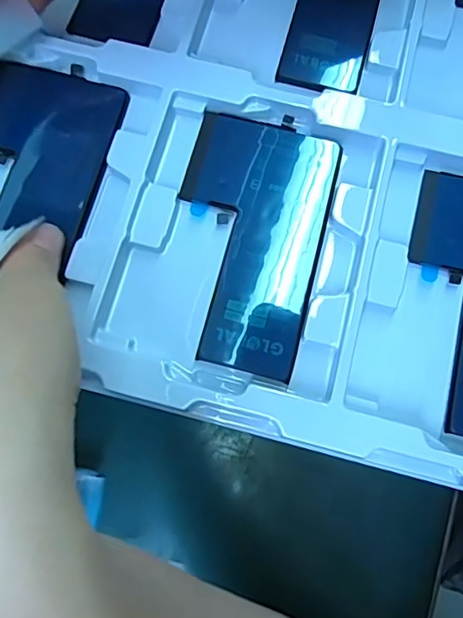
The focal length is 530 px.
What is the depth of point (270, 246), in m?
0.223
